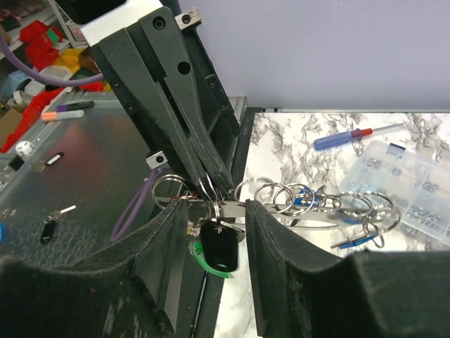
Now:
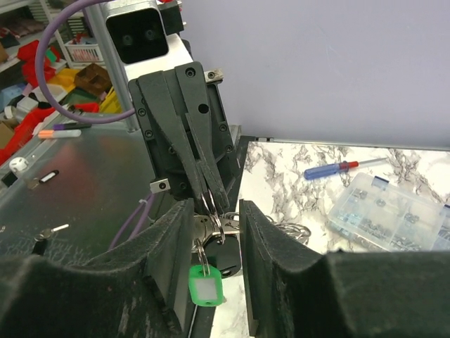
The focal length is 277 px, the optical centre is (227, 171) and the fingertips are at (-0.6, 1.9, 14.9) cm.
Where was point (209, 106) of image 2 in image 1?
[191, 63]
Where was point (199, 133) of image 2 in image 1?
[184, 101]
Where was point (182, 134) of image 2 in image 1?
[165, 106]
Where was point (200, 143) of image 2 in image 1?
[187, 114]
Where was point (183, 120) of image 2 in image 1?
[163, 86]
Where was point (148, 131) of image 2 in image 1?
[128, 104]
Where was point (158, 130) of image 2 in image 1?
[138, 104]
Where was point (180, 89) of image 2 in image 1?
[151, 47]
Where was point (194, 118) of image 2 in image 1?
[175, 83]
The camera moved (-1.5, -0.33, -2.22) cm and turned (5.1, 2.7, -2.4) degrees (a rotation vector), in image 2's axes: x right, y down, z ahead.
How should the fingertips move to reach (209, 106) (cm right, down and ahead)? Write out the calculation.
In image 1: (191, 63)
Lens distortion: small
Without the rotation = (191, 63) rotated by (-5.1, -2.7, 2.4) degrees = (183, 88)
Shift in x = 183 - 209 = -26 px
Pixels from centre = 183 - 227 = -44 px
Depth = (focal length · move right - pixels from centre · move ahead) / shift = (277 · (-1.5) - (-44) · (-2.22)) / (-26) = (-415.5 - 97.68) / (-26) = -513.18 / (-26) = 19.7 cm
Right of the camera = (x - centre x) · depth / focal length = (209 - 227) · 19.7 / 277 = -1.3 cm
Down from the camera = (y - centre y) · depth / focal length = (106 - 171) · 19.7 / 277 = -4.6 cm
Offset = (right, down, depth) - fingertips = (-1.3, -4.6, 19.7) - (-0.6, 1.9, 14.9) = (-0.7, -6.5, 4.8) cm
Would closing now pinch that exact spot? no
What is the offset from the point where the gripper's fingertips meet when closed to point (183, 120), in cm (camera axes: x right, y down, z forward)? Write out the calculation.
In image 1: (163, 86)
Lens distortion: small
Without the rotation = (163, 86) rotated by (-5.1, -2.7, 2.4) degrees = (154, 109)
Shift in x = 154 - 183 = -29 px
Pixels from centre = 154 - 227 = -73 px
Depth = (focal length · move right - pixels from centre · move ahead) / shift = (277 · (-1.5) - (-73) · (-2.22)) / (-29) = (-415.5 - 162.06) / (-29) = -577.56 / (-29) = 19.9 cm
Right of the camera = (x - centre x) · depth / focal length = (183 - 227) · 19.9 / 277 = -3.2 cm
Down from the camera = (y - centre y) · depth / focal length = (120 - 171) · 19.9 / 277 = -3.7 cm
Offset = (right, down, depth) - fingertips = (-3.2, -3.7, 19.9) - (-0.6, 1.9, 14.9) = (-2.6, -5.6, 5.0) cm
Would closing now pinch that exact spot? no
